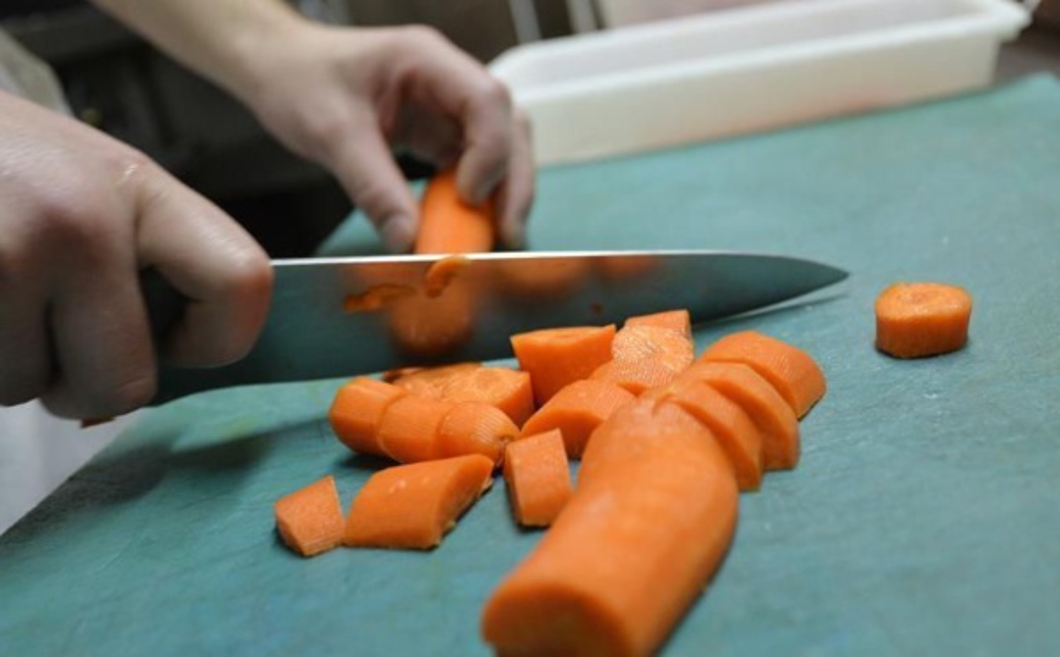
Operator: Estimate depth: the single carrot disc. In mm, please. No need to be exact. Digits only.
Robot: 431
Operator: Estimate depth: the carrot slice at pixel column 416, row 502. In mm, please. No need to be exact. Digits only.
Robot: 399
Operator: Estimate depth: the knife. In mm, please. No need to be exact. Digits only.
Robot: 484
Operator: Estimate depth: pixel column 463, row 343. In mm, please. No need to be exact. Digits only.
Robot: 491
